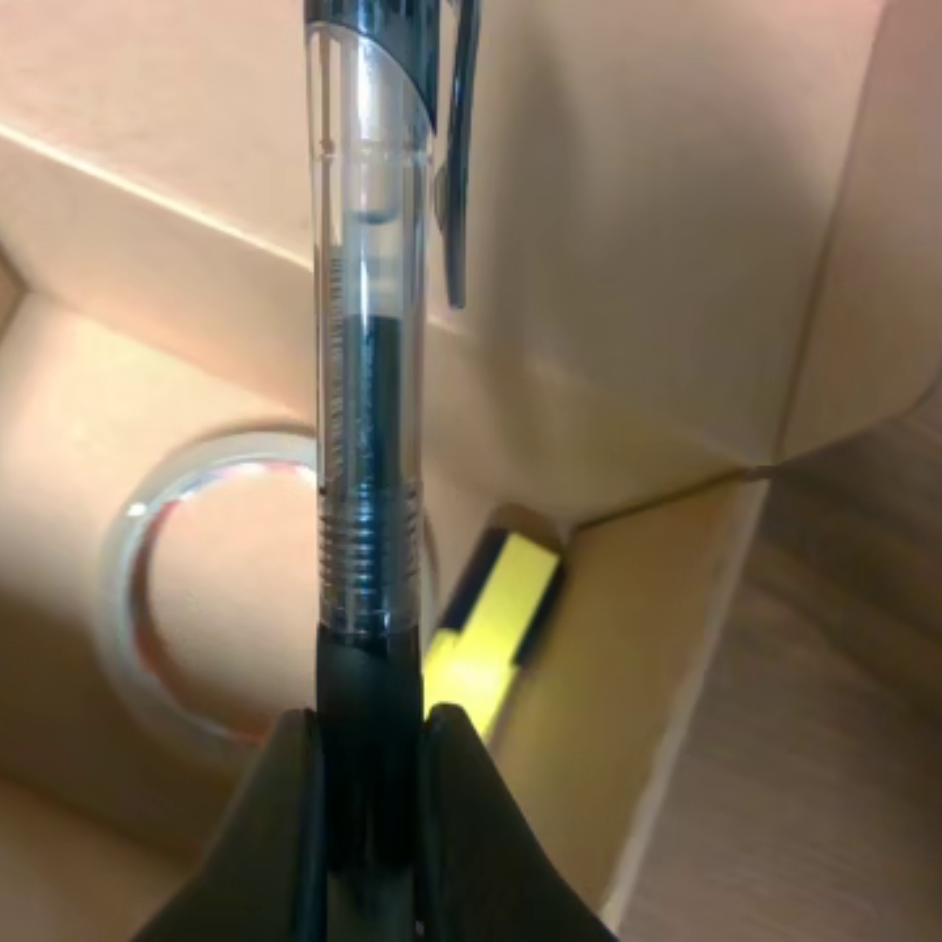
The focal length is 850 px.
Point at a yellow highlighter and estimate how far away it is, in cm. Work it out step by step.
Position in the image: (501, 605)
Endpoints: (448, 610), (530, 651)
Span in the image = √((530 − 448)² + (651 − 610)²) = 92 px
Real span ≈ 2.5 cm
Depth = focal length × real span ÷ span in the image = 850 × 2.5 ÷ 92 = 23.1 cm
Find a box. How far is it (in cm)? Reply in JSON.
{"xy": [11, 310], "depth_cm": 25.2}
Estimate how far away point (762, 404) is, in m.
0.169
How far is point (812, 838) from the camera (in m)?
0.248
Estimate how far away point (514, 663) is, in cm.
23.6
